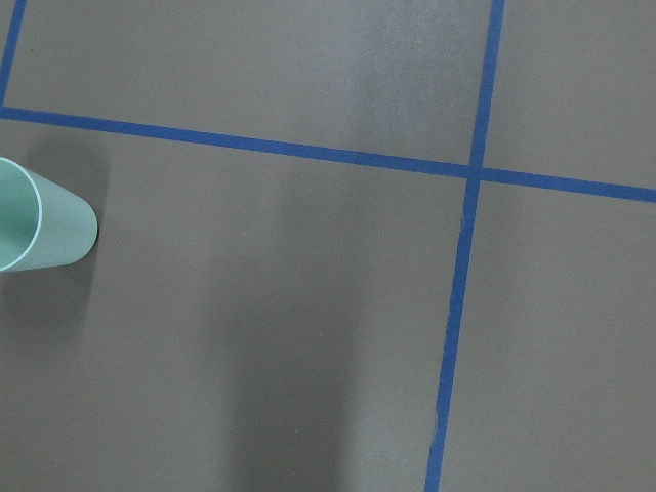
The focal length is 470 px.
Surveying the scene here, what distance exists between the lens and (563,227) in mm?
367

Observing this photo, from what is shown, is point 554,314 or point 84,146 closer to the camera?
point 554,314

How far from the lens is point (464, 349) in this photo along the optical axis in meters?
0.365

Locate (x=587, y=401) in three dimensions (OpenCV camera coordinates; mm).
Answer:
(196, 119, 357)

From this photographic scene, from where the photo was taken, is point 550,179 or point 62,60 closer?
point 550,179

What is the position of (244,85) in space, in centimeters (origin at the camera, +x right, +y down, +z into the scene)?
(-6.9, -13.1, 39.1)

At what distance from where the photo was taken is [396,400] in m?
0.366

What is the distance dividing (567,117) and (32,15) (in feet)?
1.498

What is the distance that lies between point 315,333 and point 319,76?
0.209 metres

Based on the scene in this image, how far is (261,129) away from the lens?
1.270 ft

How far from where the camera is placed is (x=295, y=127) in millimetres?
386

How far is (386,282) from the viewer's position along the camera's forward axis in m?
0.373

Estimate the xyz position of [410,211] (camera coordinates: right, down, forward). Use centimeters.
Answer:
(6.5, -2.6, 37.5)

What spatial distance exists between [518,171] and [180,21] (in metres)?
0.305

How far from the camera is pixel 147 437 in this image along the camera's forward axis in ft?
1.228

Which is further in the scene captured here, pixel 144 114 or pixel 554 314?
pixel 144 114

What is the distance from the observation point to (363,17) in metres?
0.389

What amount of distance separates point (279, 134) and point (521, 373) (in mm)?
267

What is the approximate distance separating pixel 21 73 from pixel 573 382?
1.696ft

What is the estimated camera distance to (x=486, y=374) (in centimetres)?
36.3

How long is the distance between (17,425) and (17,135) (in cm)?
24.0
